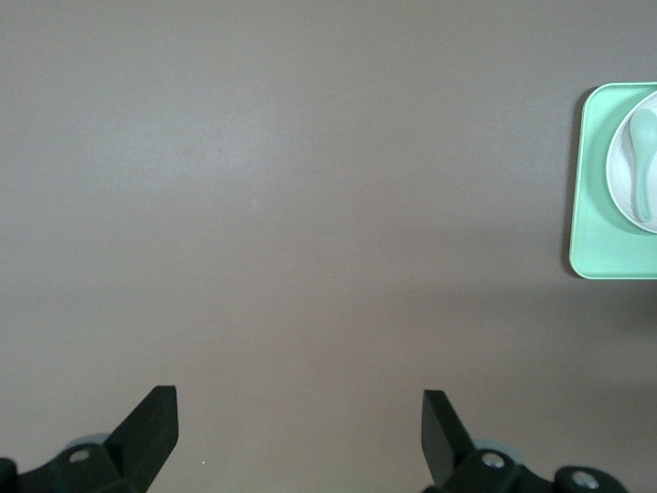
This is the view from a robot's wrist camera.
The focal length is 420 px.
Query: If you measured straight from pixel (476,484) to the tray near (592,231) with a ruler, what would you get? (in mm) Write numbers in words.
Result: Six hundred millimetres.
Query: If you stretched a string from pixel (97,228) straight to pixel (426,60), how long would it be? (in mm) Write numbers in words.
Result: Five hundred thirty-three millimetres.
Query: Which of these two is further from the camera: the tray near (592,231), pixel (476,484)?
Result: The tray near (592,231).
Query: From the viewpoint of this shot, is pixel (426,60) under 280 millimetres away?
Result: No.
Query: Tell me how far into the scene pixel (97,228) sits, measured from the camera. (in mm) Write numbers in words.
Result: Six hundred nineteen millimetres.
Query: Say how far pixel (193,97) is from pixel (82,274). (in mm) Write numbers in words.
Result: Three hundred eighteen millimetres.
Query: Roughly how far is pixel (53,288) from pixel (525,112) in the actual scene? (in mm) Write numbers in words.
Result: Seven hundred forty-three millimetres.
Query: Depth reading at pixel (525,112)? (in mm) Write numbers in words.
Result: Five hundred seventy-four millimetres.
